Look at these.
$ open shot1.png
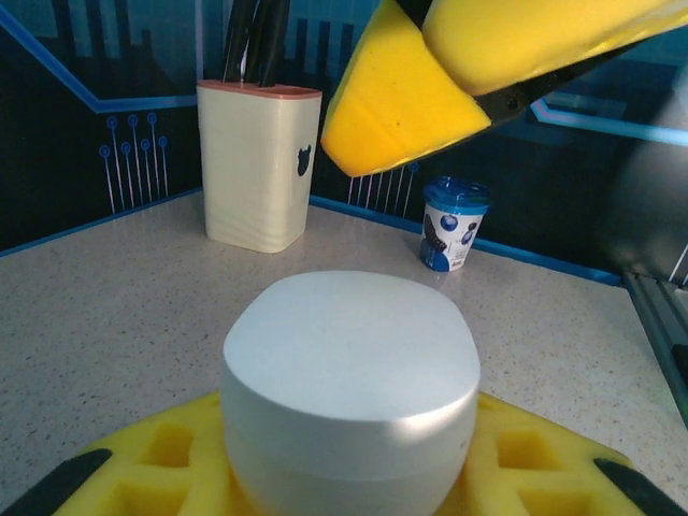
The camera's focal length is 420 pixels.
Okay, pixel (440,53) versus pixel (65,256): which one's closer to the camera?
pixel (440,53)
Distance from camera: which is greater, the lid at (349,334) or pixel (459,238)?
pixel (459,238)
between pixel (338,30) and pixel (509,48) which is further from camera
pixel (338,30)
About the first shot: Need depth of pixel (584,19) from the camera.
roughly 2.4 inches
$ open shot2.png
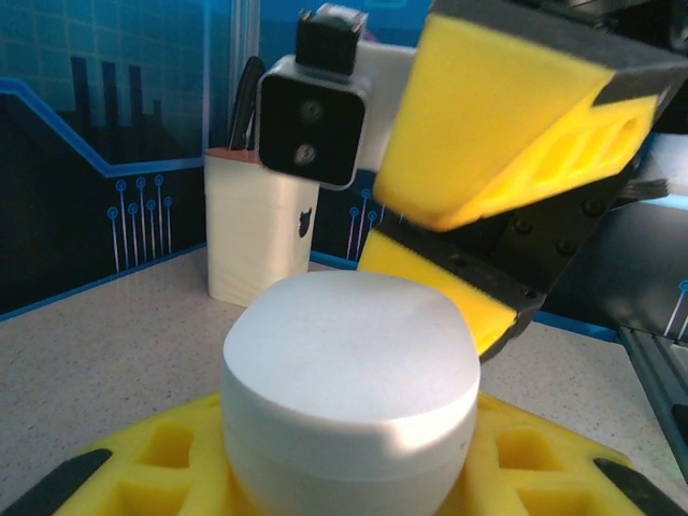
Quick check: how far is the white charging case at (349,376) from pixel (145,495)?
roughly 1.2 inches
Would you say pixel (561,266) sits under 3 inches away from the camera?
no
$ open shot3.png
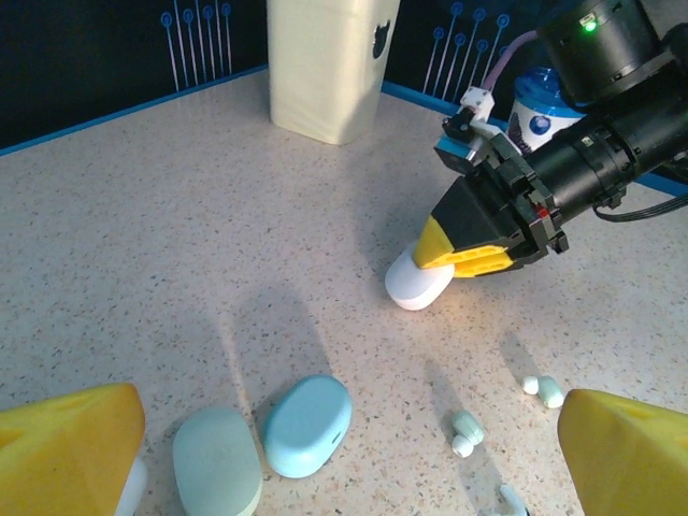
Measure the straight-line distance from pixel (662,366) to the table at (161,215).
roughly 17.3 inches
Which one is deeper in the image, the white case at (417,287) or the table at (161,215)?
the table
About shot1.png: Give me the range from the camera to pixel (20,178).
roughly 20.0 inches
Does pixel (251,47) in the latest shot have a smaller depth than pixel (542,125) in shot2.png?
no
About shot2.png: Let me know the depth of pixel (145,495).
roughly 2.1 inches
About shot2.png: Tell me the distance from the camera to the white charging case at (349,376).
roughly 2.1 inches
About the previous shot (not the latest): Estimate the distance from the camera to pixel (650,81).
roughly 2.9 inches
